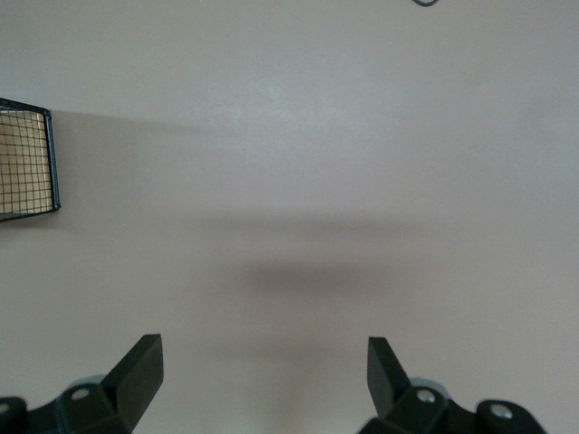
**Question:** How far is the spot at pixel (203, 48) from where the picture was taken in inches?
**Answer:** Approximately 20.2 inches.

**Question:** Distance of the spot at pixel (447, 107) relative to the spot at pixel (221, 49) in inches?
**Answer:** The distance is about 13.7 inches.

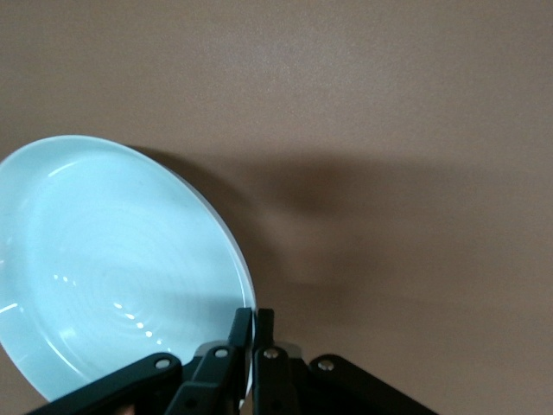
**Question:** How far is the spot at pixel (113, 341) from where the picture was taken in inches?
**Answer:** Approximately 8.5 inches.

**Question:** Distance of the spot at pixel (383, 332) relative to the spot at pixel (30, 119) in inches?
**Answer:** The distance is about 9.6 inches.

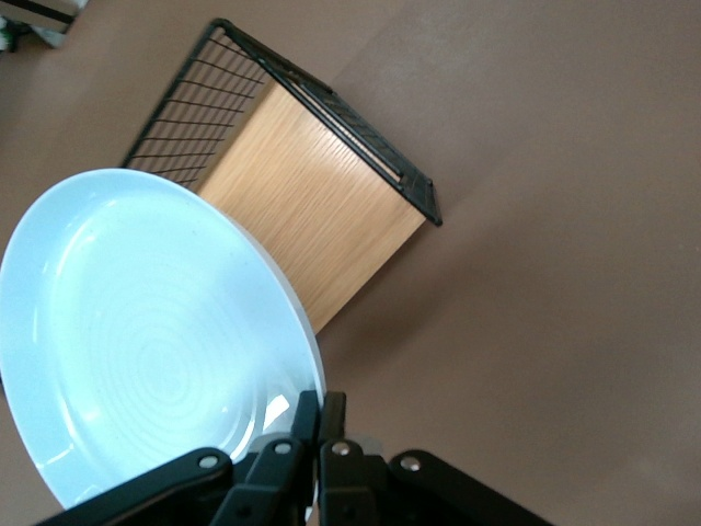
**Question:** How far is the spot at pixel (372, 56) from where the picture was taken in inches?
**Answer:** Approximately 17.0 inches.

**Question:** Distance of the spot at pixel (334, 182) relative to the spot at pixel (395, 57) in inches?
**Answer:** The distance is about 7.9 inches.

